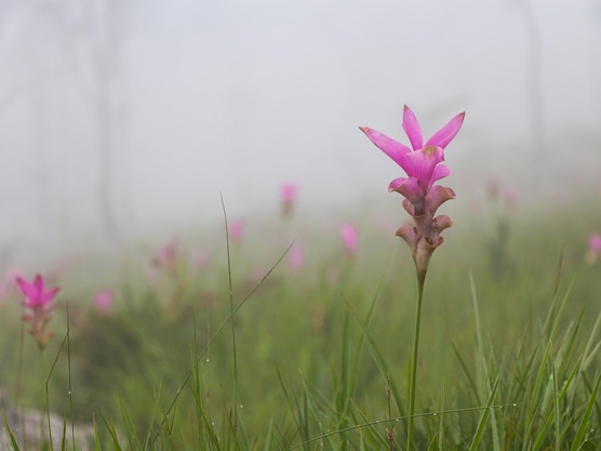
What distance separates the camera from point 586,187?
12.5m

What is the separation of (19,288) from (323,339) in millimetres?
1446

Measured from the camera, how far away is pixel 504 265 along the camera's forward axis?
3.46 metres

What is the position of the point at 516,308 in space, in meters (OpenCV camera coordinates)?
(1.01, 0.39, 2.58)

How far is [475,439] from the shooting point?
67 centimetres

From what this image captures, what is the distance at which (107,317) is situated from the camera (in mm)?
2826

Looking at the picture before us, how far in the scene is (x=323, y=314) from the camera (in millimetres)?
2253

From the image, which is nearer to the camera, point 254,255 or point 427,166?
point 427,166

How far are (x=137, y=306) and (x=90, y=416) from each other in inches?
30.6

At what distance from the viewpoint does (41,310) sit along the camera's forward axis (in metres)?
1.08

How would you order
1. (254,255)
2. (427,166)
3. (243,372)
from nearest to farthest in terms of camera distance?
(427,166) → (243,372) → (254,255)

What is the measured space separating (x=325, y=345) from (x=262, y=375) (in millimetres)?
298

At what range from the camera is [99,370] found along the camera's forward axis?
261cm

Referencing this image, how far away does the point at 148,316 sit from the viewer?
9.04 feet

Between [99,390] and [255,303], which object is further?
[255,303]

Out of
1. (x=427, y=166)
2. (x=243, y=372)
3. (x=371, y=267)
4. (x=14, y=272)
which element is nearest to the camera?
(x=427, y=166)

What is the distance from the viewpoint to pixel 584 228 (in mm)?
4478

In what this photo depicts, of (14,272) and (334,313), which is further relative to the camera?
(14,272)

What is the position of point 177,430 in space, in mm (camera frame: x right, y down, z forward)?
(-379, 634, 1713)

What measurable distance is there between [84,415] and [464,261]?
3.25 meters

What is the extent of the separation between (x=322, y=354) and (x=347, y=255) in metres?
0.41

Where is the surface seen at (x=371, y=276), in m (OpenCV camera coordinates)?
(0.65, 0.47, 5.07)

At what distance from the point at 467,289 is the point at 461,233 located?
438 centimetres
